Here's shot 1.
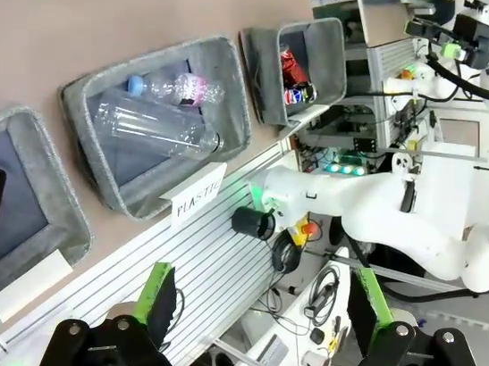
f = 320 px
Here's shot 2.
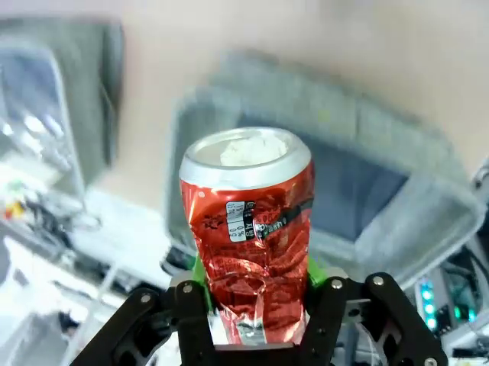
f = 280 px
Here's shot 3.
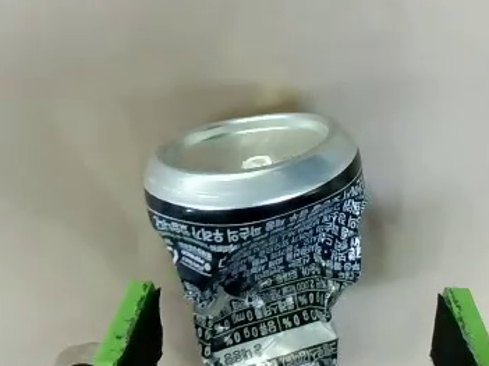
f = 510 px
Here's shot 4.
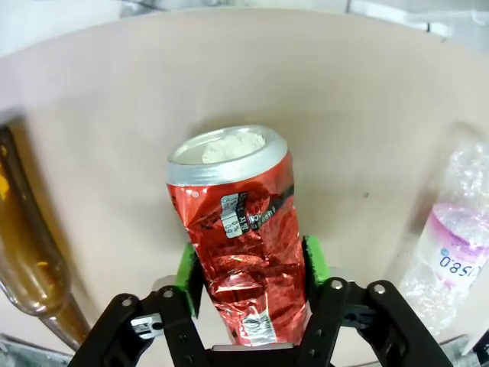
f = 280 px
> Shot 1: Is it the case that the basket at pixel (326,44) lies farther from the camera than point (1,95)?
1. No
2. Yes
2
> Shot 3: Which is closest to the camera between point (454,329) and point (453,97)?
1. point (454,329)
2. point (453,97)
1
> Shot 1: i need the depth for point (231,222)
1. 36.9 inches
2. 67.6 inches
1
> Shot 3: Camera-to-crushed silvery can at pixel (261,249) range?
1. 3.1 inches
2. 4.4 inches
2
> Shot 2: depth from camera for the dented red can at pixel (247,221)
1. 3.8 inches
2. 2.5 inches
1
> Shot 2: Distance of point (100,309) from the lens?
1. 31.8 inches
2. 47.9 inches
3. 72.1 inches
1
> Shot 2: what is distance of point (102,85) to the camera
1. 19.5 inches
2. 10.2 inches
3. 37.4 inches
2
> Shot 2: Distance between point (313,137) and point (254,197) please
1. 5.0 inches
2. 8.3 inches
2
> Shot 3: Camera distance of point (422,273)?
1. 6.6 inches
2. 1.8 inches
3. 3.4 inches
1
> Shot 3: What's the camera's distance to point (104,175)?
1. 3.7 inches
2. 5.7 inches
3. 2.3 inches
2
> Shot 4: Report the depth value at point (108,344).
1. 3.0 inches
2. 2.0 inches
1
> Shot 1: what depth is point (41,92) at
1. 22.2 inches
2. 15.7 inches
2
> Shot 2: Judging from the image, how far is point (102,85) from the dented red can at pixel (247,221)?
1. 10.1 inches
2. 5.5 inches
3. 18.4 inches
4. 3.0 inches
1
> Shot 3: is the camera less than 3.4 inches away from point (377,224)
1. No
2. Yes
1
